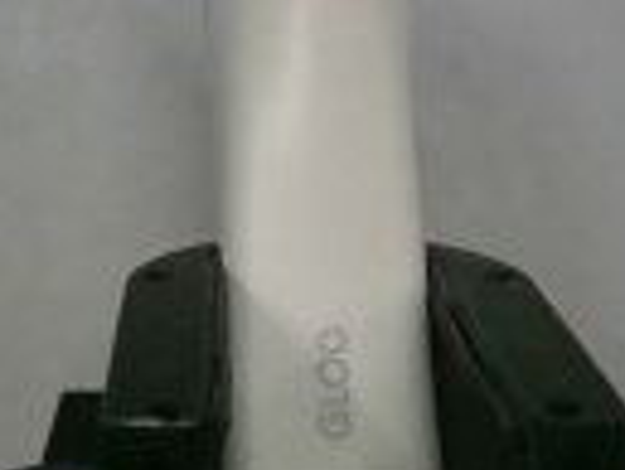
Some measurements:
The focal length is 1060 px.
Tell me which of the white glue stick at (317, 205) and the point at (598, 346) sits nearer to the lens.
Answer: white glue stick at (317, 205)
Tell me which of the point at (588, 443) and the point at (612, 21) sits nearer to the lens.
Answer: point at (588, 443)
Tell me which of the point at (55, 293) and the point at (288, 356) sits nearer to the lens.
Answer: point at (288, 356)
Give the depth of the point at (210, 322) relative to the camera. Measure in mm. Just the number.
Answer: 81
